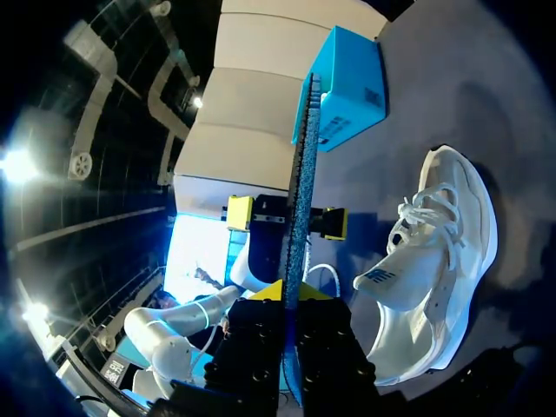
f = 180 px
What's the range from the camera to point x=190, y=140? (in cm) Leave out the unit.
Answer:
166
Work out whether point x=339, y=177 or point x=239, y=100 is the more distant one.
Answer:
point x=239, y=100
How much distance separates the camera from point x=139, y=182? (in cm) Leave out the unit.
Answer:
358
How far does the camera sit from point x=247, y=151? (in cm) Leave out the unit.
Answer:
178
